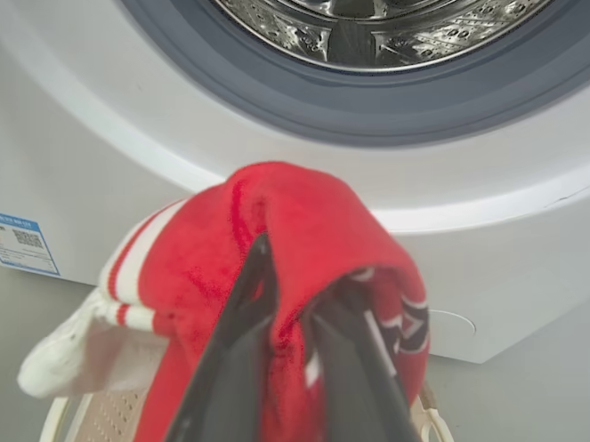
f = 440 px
**Question:** More than 0.6 metres between the camera and the washing machine located at [90, 132]?
**Answer:** no

**Question:** depth from camera for the surface at [496, 349]
**Answer:** 0.513 metres

**Question:** Say how far the washing machine located at [90, 132] is from the red clothes located at [304, 204].
**Answer:** 0.276 metres

**Question:** Guess how far the red clothes located at [304, 204] is from the lens.
**Answer:** 0.103 metres

**Question:** Quick one: depth of the surface at [237, 98]?
**Answer:** 0.308 metres

**Question:** I'm trying to tell which is farther from the camera, the surface at [468, 84] or the surface at [86, 206].
**Answer:** the surface at [86, 206]

